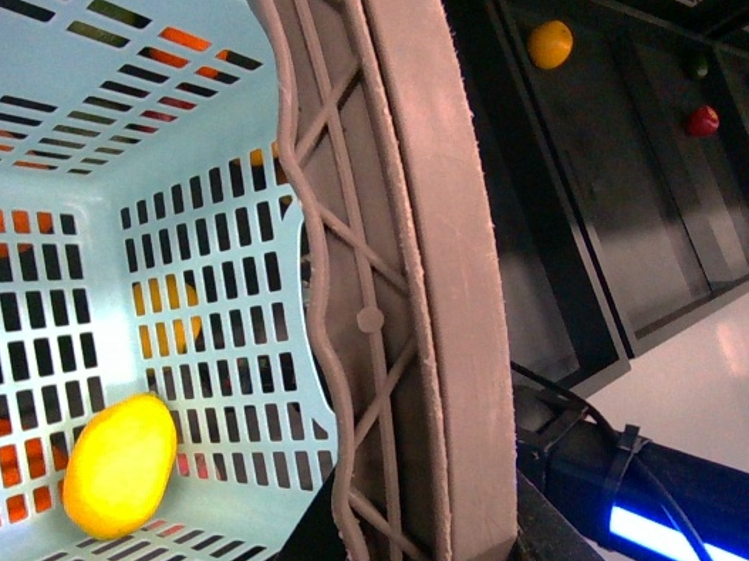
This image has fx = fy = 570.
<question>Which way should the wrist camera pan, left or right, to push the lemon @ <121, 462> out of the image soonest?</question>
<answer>right</answer>
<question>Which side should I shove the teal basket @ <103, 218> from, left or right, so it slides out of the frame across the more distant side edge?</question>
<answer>left</answer>
